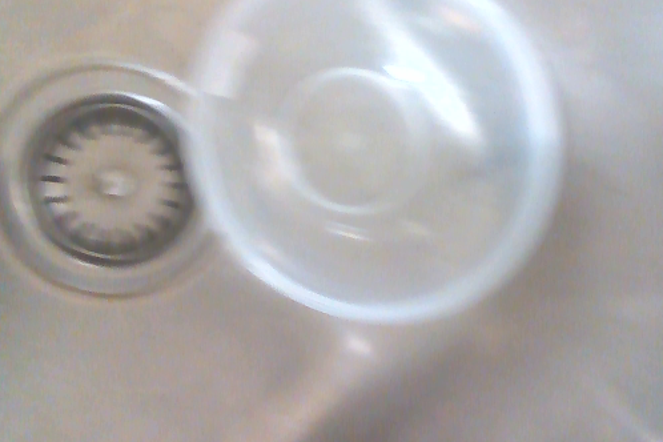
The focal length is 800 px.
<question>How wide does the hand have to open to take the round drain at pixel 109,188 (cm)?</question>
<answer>7.5 cm.</answer>
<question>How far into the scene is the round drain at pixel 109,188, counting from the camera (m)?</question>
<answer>0.421 m.</answer>
